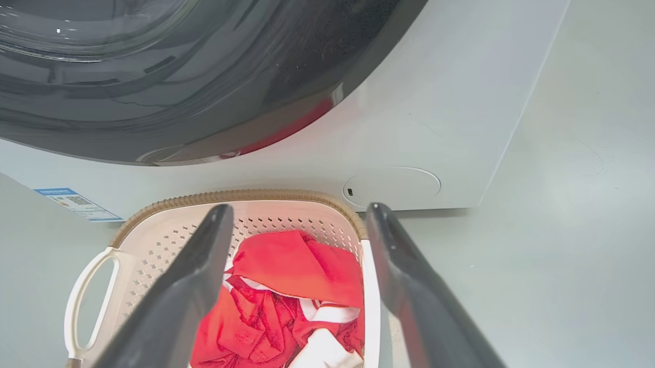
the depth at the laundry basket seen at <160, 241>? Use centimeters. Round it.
37 cm

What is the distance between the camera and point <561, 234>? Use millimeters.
402 mm

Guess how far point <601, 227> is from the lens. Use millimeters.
396 mm

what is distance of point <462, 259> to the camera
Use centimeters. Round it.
41 cm

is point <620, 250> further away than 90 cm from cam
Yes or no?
no

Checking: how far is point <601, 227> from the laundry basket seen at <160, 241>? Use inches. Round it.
20 in

